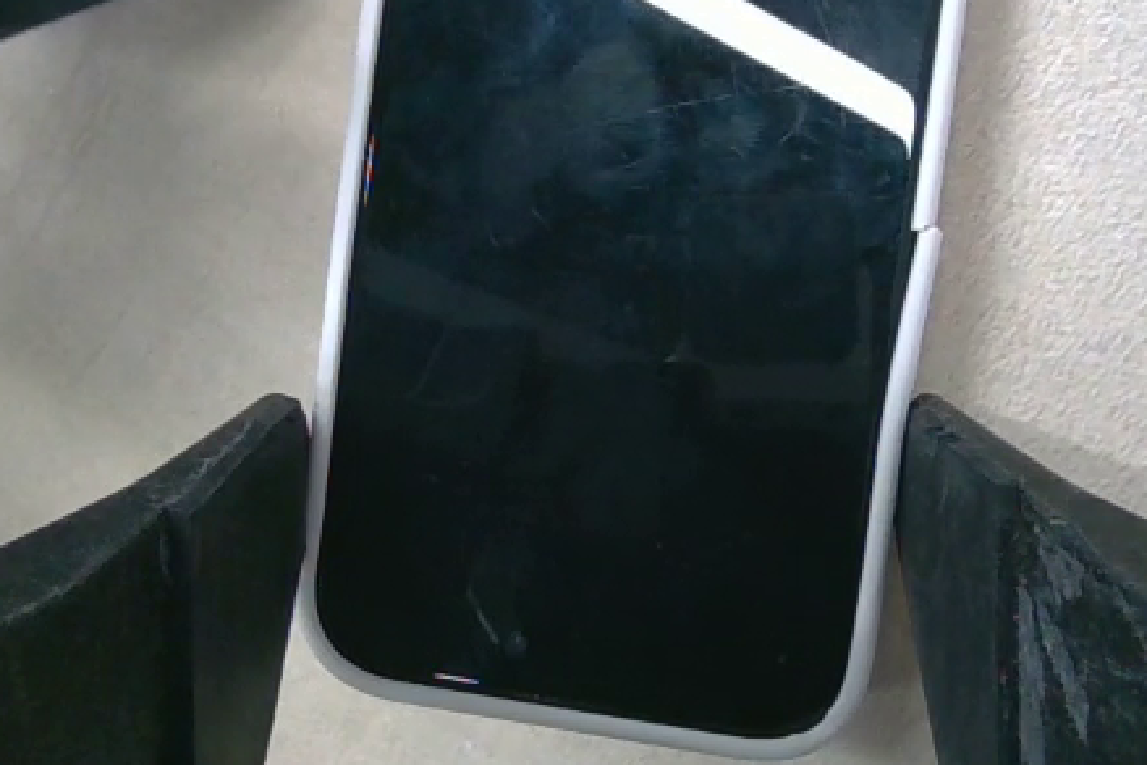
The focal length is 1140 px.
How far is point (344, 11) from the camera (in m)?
0.200
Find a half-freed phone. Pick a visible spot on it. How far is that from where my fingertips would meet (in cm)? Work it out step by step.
Where the fingertips would meet: at (603, 420), depth ~ 15.0 cm
Half-freed phone: at (637, 239), depth ~ 14.0 cm
Forward = object depth - fingertip depth = 14.0 - 15.0 = -1.0 cm
Right of the fingertips ~ 0.4 cm
Down from the fingertips ~ -2.3 cm
Total distance = sqrt(forward**2 + right**2 + down**2) = sqrt((-1.0)**2 + 0.4**2 + (-2.3)**2) = 2.5 cm
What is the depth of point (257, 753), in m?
0.122
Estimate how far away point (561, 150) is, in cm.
14.1
